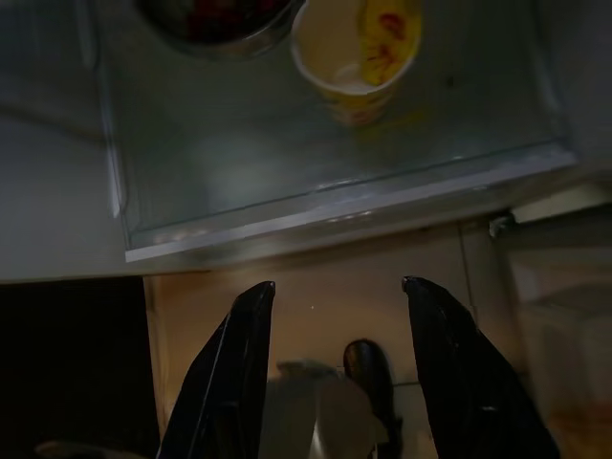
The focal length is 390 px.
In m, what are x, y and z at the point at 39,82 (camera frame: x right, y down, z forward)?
(-0.215, -0.115, 0.313)

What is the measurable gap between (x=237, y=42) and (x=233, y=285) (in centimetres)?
44.9

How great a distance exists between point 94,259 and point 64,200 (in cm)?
5.6

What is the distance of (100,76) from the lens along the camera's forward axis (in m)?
0.378

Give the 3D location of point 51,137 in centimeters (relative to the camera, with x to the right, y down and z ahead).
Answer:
(-20.8, -7.1, 31.5)

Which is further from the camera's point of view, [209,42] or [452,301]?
[209,42]

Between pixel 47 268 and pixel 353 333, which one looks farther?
pixel 353 333

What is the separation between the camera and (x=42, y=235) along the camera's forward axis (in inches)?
11.49

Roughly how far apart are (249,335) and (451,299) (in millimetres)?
54

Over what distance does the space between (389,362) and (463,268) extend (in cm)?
19.1

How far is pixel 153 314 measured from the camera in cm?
71.0

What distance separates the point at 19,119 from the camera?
0.290 m

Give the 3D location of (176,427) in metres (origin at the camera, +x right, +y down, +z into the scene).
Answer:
(-0.022, 0.035, 0.067)

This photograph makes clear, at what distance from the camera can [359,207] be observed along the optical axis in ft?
1.038

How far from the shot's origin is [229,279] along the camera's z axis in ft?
2.243

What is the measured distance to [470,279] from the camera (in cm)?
60.3

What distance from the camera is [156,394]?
69.7cm

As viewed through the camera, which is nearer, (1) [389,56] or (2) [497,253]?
(1) [389,56]

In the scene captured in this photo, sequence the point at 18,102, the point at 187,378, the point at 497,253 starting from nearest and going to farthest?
the point at 187,378 < the point at 18,102 < the point at 497,253

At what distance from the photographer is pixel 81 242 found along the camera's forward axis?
32.8 centimetres

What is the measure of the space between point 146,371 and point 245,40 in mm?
617

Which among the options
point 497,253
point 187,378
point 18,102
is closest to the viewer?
point 187,378

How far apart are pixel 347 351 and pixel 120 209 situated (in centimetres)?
41.8
